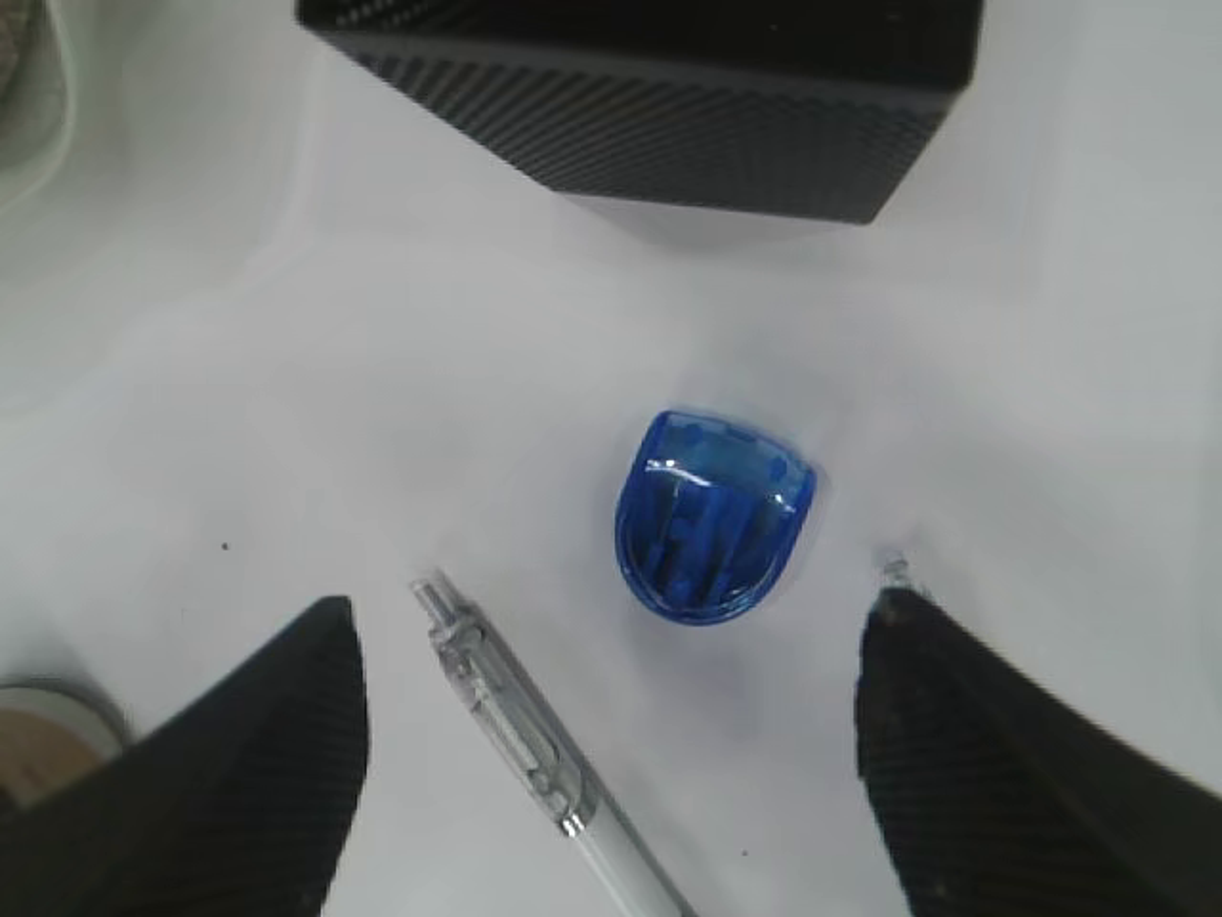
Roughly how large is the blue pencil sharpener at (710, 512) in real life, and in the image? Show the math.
True span ≈ 4.1 cm
Edges: (669, 617), (744, 429)
Span in pixels = √((744 - 669)² + (617 - 429)²) = 202 px
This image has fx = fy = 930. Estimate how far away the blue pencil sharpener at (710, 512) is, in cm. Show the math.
Distance = focal length · true span / span in pixels = 930 · 4.1 / 202 = 18.9 cm
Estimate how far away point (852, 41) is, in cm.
9.2
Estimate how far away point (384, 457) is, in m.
0.22
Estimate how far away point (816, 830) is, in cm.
20.4
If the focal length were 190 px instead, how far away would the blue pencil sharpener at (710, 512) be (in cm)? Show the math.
Distance = focal length · true span / span in pixels = 190 · 4.1 / 202 = 3.9 cm
